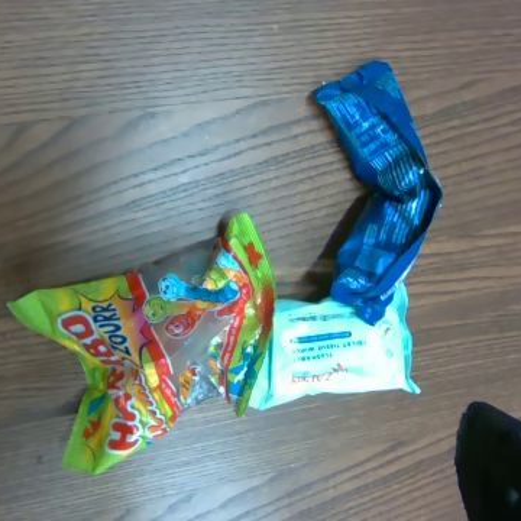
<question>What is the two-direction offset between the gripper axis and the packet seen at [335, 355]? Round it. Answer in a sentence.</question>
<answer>Move 9 centimetres right and 13 centimetres down.</answer>
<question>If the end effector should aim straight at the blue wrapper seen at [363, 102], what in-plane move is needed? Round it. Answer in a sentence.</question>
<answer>You'd go 11 centimetres right and 3 centimetres up.</answer>
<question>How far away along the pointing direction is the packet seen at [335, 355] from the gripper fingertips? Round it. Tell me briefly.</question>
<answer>The packet seen at [335, 355]: 20 centimetres.</answer>
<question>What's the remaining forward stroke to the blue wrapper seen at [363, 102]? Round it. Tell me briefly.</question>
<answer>About 26 centimetres, forward only.</answer>
